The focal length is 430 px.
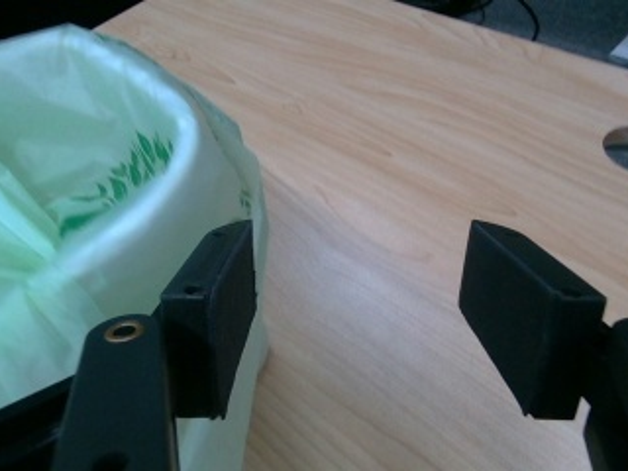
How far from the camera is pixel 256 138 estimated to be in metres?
0.353

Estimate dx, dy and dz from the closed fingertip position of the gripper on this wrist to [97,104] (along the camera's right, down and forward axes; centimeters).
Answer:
(-9.8, -6.2, 6.2)

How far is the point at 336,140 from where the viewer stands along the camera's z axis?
339 millimetres

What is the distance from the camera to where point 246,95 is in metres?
0.389

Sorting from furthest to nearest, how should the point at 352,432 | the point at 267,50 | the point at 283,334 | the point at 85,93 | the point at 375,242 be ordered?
the point at 267,50 > the point at 375,242 > the point at 283,334 > the point at 352,432 > the point at 85,93

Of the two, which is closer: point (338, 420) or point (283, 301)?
point (338, 420)

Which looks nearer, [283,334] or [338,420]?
[338,420]

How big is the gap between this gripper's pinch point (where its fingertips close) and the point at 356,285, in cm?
15.3

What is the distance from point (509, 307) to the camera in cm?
8.3

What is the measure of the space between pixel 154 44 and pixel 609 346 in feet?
1.673

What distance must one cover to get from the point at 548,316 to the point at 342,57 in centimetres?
38.0

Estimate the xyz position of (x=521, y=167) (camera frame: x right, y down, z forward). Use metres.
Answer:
(0.147, -0.048, 0.300)

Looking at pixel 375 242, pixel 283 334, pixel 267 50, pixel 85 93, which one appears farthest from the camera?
pixel 267 50

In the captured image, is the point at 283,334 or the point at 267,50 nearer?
the point at 283,334

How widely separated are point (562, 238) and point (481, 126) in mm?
111

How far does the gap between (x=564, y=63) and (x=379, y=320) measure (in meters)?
0.286

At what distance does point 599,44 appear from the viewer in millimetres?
1333

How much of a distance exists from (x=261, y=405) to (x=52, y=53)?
0.624 feet

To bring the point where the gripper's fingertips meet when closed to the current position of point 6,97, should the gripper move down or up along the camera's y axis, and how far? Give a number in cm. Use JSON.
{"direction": "up", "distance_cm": 6.6}

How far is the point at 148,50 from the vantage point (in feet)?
1.511

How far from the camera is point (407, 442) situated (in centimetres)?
20.9

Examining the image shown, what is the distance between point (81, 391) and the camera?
55 millimetres

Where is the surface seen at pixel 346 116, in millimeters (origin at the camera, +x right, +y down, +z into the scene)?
(27, -99, 354)

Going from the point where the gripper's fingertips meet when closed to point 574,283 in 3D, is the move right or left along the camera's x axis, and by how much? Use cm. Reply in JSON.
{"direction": "right", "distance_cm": 3.5}

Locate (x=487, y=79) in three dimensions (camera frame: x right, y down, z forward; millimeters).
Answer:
(148, -133, 360)

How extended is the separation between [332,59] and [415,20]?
0.099m

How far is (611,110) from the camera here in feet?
1.051
